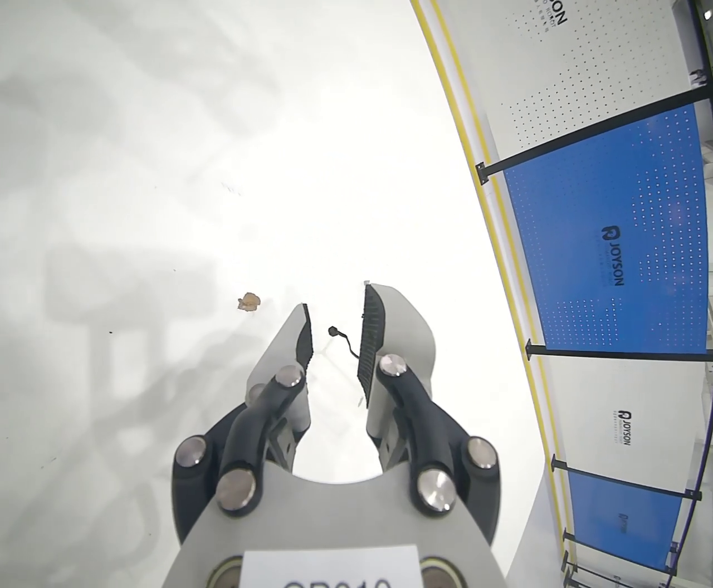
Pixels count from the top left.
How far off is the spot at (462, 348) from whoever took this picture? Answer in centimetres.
It's roughly 32.1 centimetres from the lens.
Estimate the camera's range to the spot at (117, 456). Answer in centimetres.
The camera is 12.0 centimetres from the spot at (117, 456).
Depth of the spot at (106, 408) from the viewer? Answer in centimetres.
11.9 centimetres or so.
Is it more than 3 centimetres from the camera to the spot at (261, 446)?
Yep
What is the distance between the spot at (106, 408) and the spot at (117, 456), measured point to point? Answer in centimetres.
About 2.3 centimetres, straight-line.
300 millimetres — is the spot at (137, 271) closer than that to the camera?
Yep
